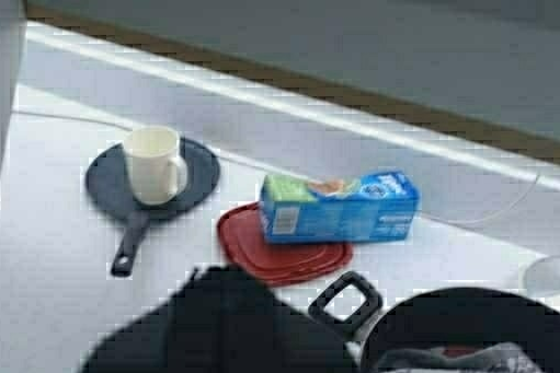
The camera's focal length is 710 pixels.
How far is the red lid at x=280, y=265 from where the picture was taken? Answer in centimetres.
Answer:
82.4 cm
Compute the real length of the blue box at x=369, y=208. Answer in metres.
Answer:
0.184 m
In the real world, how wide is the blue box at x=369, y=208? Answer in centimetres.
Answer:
7.2 cm
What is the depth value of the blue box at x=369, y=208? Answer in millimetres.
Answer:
819 mm
